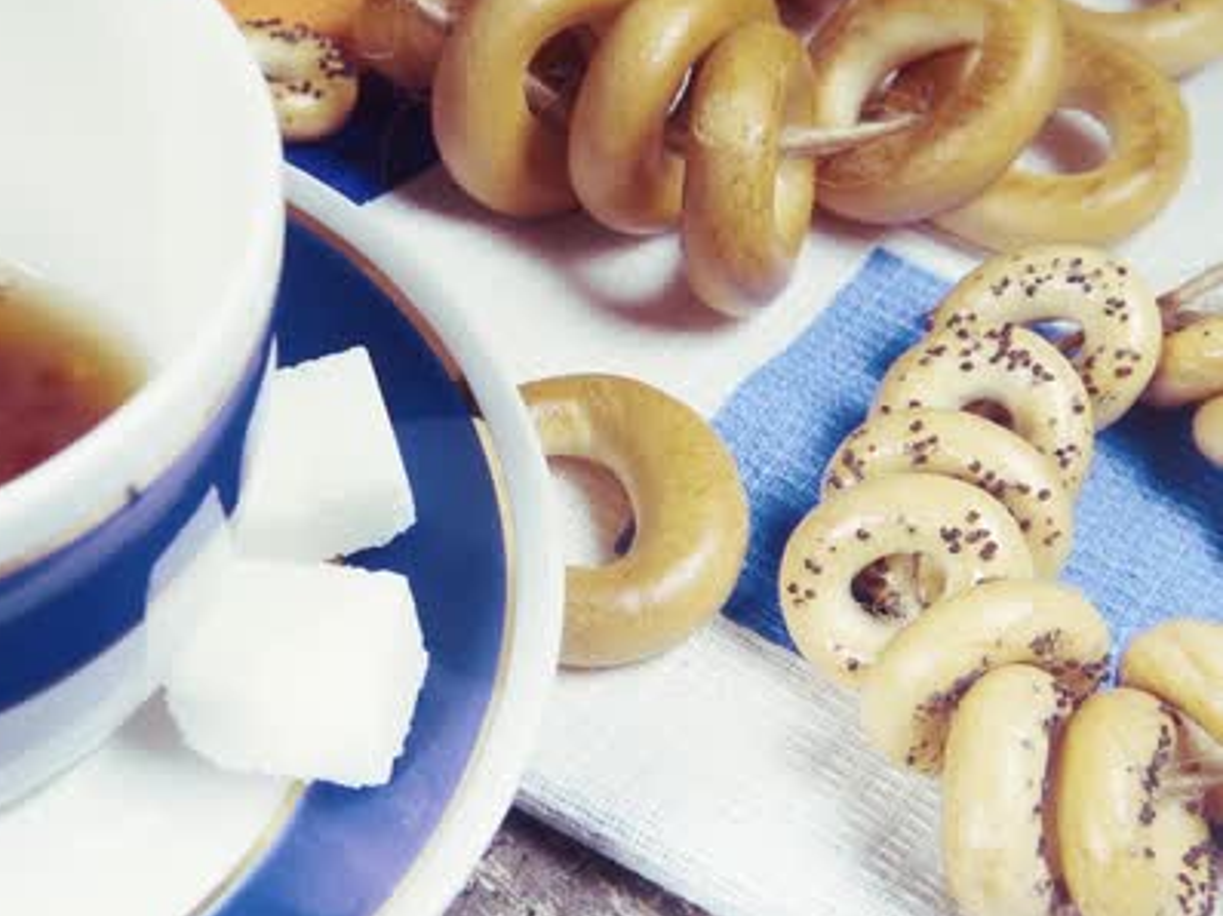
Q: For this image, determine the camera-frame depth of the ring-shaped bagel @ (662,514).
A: about 15.1 inches
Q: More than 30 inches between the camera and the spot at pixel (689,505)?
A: no
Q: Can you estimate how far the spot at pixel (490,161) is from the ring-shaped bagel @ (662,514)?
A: about 3.2 inches
